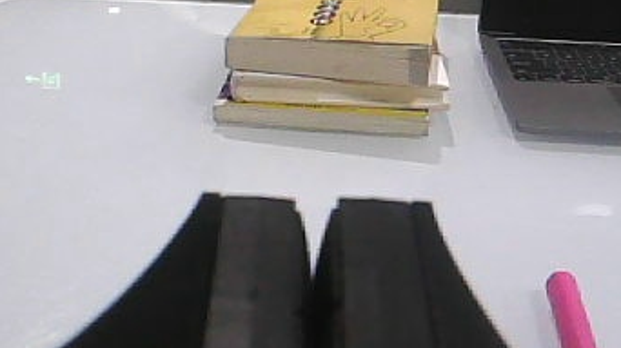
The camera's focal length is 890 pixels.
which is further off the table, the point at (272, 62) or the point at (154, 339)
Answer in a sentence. It's the point at (154, 339).
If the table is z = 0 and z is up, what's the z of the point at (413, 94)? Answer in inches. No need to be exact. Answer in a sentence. It's 1 in up.
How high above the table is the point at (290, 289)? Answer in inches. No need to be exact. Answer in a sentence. Its height is 8 in.
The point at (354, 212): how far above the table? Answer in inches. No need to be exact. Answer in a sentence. It's 8 in up.
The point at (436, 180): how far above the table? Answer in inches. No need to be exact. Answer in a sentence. Its height is 0 in.
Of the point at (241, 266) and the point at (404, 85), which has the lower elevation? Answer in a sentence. It's the point at (404, 85).
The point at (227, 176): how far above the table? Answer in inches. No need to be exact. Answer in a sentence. Its height is 0 in.
